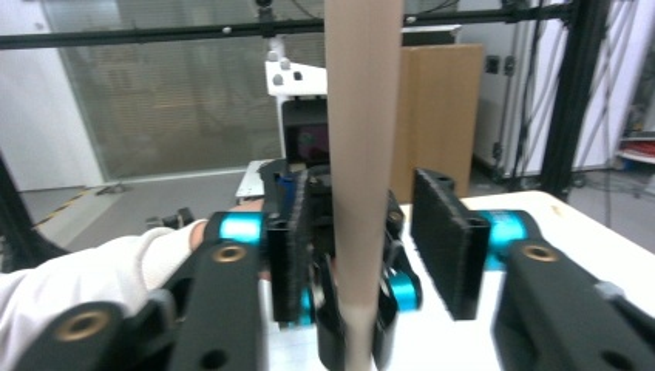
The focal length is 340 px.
Q: Need to know if point (201, 164) is further from the camera than point (251, 17).
[A] Yes [B] No
A: A
Q: How far apart are point (201, 107) and point (223, 170) in real space, point to point?
[A] 0.26 metres [B] 0.37 metres [C] 0.53 metres
A: C
Q: What is the depth value of point (441, 308)?
[A] 0.39 metres [B] 0.26 metres
A: A
Q: Tell me how far into the scene point (201, 107) sits, measured from the camera.
[A] 1.41 metres [B] 2.52 metres
A: B
Q: Please tell me the depth of point (156, 95) as seen from the camera.
[A] 9.94 metres [B] 2.45 metres [C] 4.93 metres
A: B
Q: How far apart are point (251, 17) and point (441, 308) in real space, point to point?
[A] 2.45 metres [B] 1.71 metres
A: A
